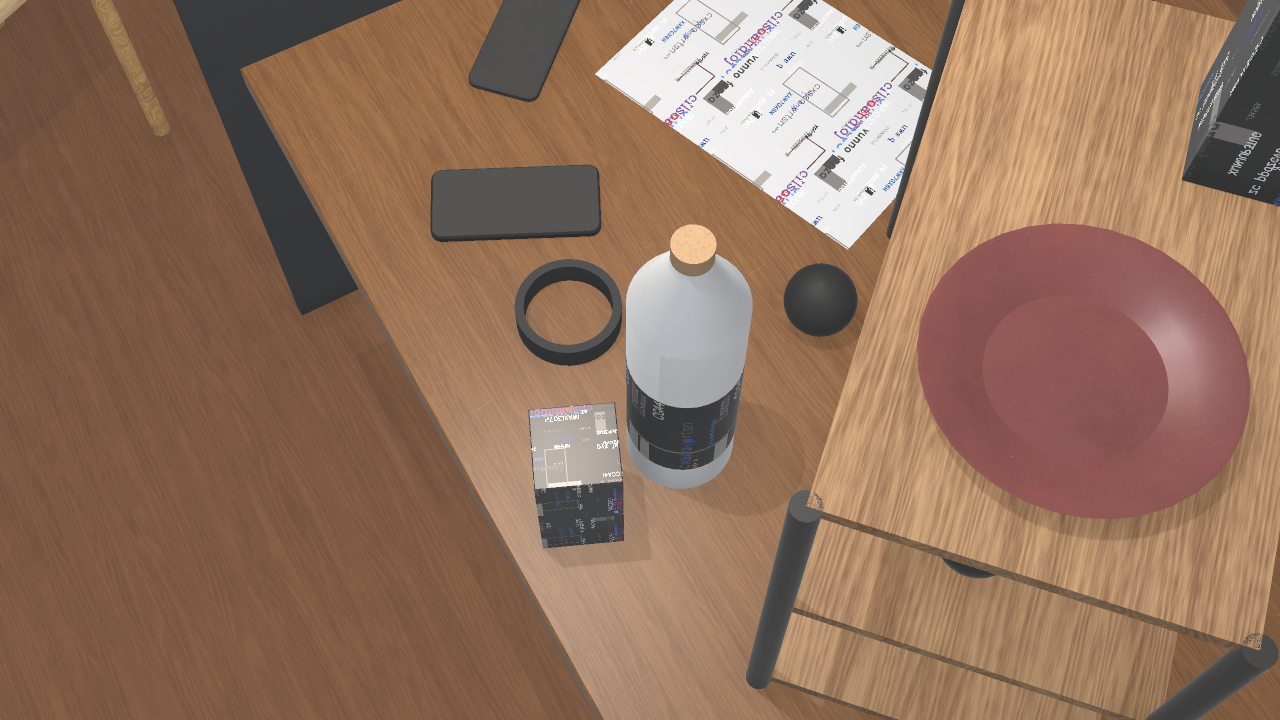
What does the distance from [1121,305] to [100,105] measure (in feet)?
6.636

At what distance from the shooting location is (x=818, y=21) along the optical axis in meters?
1.457

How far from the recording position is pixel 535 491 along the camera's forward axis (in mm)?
1105

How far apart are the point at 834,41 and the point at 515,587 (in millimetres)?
992

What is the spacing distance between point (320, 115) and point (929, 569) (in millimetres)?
726

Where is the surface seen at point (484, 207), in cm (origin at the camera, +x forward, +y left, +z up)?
(135.0, 13.9, 13.6)

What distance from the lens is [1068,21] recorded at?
3.298 feet

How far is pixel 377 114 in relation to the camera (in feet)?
4.611

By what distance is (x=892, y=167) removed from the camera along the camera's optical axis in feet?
4.531

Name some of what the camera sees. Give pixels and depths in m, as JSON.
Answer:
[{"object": "plate", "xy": [1083, 371], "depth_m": 0.883}]

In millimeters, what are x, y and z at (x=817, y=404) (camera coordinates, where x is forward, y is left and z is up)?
(1273, -149, -37)

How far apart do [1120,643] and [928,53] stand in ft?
2.154

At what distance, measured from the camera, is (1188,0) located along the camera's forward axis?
4.827 ft

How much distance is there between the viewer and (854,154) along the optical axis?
138.7 centimetres

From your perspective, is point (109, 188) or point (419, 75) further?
point (109, 188)

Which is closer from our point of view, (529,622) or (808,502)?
(808,502)

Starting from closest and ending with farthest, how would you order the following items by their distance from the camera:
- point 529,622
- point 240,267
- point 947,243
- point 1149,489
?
point 1149,489 → point 947,243 → point 529,622 → point 240,267

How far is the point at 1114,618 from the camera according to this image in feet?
3.277
